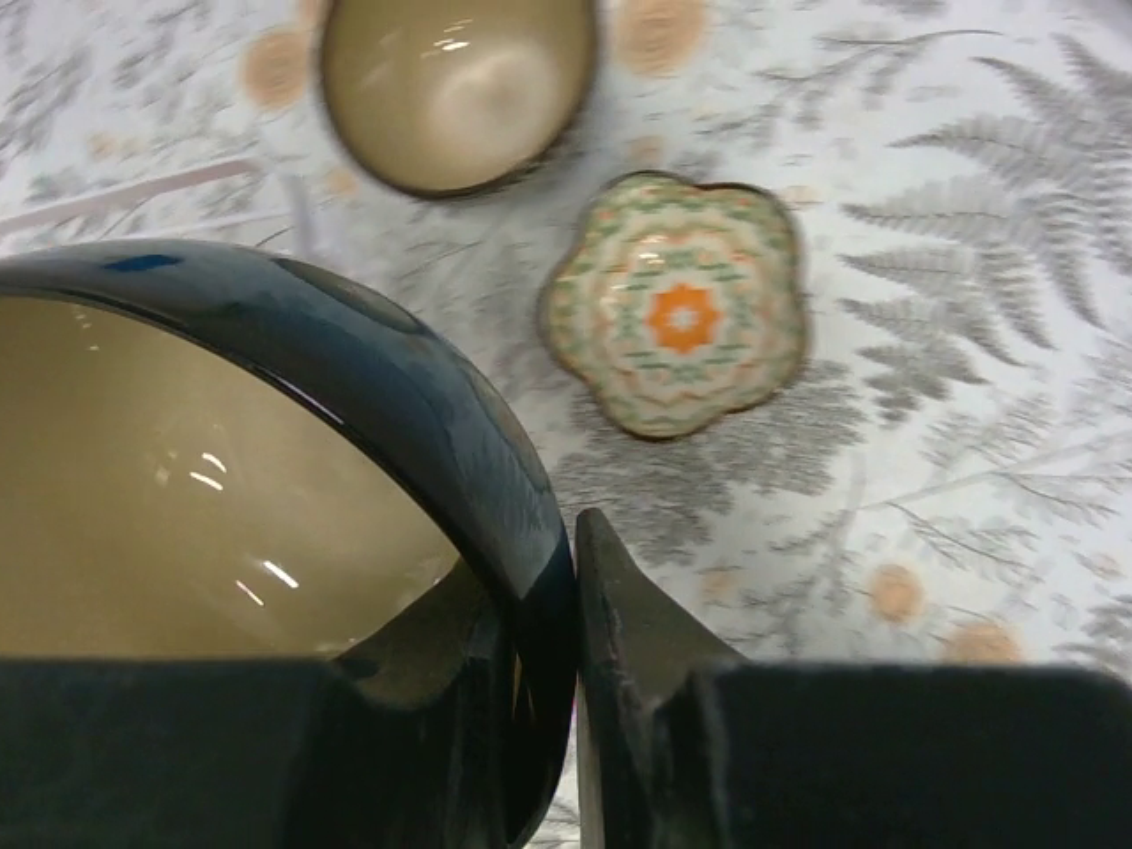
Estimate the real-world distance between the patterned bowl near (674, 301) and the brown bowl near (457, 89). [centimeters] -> 13.4cm
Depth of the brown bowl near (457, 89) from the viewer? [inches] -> 13.1in
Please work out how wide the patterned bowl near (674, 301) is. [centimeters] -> 9.7cm
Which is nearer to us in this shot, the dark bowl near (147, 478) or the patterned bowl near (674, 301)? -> the dark bowl
